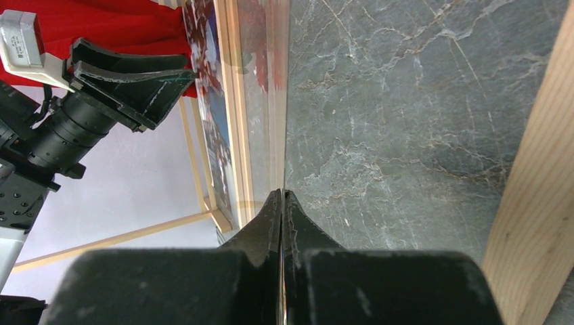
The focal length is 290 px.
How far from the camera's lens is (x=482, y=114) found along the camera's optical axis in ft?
0.337

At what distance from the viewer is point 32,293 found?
0.722 metres

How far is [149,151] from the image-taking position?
30.49 inches

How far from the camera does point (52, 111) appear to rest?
326mm

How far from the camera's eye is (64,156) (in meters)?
0.344

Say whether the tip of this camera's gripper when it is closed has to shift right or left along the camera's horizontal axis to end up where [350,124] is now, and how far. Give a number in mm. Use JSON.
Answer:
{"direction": "right", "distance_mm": 40}

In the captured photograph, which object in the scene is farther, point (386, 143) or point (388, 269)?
point (386, 143)

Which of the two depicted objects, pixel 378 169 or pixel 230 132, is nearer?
pixel 378 169

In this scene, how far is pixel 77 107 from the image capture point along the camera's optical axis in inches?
12.58

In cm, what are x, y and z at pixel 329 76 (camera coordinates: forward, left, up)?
(18.4, -2.8, 5.4)

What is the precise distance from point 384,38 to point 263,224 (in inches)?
4.07

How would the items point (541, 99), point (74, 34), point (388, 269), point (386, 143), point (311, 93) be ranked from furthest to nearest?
point (74, 34)
point (311, 93)
point (386, 143)
point (541, 99)
point (388, 269)

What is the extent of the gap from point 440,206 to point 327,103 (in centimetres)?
9.6

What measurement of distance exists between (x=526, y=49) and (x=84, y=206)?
88.7cm

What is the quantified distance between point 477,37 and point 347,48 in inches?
2.88

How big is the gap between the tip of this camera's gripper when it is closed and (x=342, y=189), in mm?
62

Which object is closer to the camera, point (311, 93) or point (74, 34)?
point (311, 93)

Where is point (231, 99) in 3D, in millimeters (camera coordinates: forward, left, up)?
(356, 65, 77)

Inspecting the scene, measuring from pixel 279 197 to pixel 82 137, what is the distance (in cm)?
31.8

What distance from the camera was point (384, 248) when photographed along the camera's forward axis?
16.9 cm

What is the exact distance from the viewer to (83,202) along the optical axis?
0.737 metres

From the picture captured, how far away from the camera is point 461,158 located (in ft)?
0.372

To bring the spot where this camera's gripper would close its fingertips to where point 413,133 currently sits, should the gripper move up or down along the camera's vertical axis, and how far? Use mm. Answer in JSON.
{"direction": "up", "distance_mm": 30}

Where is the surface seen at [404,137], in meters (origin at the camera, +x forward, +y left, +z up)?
(0.138, -0.056, 0.012)

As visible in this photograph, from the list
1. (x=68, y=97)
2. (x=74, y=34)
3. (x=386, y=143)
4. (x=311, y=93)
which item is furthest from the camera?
(x=74, y=34)

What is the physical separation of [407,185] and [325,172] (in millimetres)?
77

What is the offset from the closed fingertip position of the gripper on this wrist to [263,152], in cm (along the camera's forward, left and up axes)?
(17.8, 2.3, 3.0)
